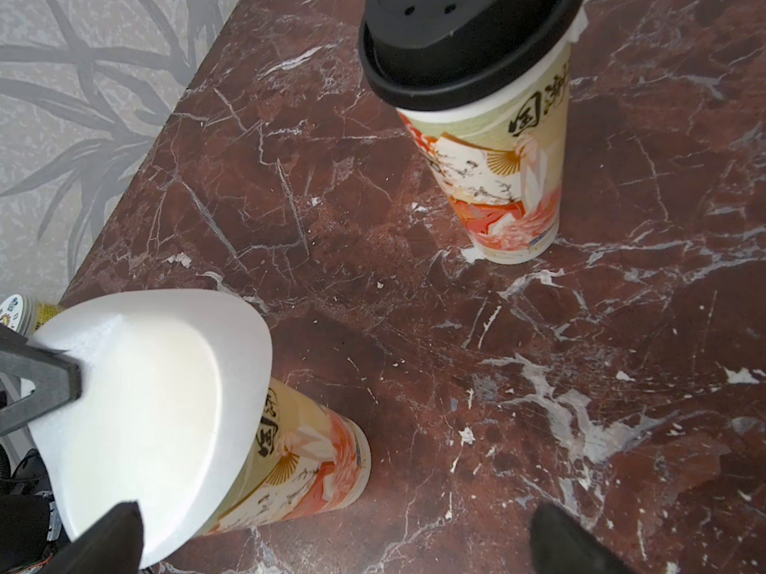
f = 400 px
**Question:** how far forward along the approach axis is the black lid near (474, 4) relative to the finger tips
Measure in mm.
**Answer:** 101

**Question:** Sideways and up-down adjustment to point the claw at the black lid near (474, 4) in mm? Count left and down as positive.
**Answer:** [-47, -109]

